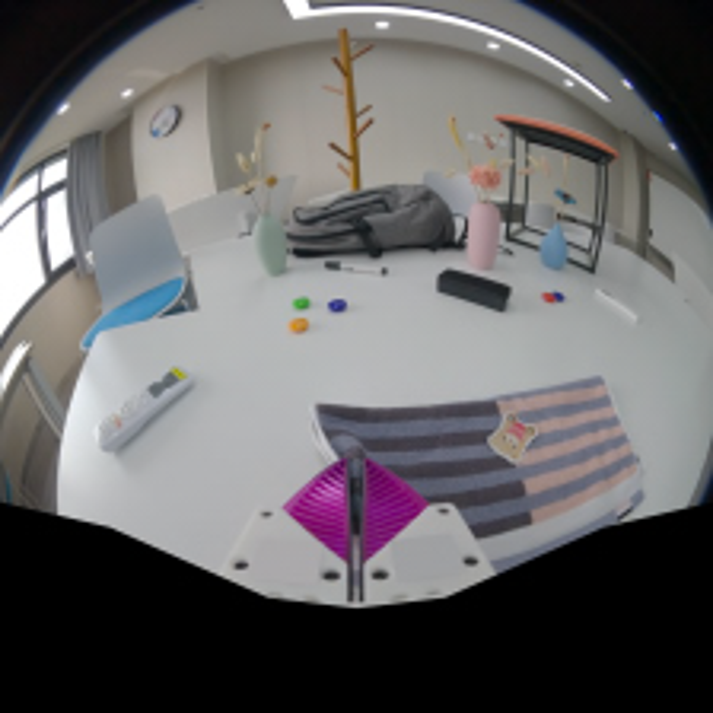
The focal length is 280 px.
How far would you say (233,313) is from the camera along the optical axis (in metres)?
0.472

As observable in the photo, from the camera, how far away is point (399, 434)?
240mm

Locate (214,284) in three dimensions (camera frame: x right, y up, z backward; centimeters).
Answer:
(-35.4, 17.6, -61.5)

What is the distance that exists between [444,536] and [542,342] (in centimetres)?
37.0

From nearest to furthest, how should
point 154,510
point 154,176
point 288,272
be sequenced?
point 154,510
point 288,272
point 154,176

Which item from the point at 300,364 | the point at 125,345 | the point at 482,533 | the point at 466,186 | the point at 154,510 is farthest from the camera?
the point at 466,186

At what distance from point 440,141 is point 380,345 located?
2.707m

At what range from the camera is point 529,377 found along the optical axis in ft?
0.955

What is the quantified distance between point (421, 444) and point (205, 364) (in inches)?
12.03

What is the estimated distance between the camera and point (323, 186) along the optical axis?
2.276 metres

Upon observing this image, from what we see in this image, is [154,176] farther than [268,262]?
Yes

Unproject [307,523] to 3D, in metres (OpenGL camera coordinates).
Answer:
(-0.020, -0.066, -0.094)

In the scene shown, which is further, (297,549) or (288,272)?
(288,272)

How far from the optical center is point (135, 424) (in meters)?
0.241

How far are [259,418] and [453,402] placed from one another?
0.654ft

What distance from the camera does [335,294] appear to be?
0.496 m

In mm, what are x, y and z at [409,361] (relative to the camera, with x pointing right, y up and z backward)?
(63, -7, -333)

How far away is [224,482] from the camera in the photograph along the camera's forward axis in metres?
0.214

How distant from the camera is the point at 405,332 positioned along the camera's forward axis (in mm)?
382

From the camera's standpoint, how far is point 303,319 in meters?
0.406

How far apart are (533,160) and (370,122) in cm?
68.9

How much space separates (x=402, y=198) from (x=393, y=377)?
55.2 cm

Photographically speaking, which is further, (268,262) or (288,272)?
(288,272)
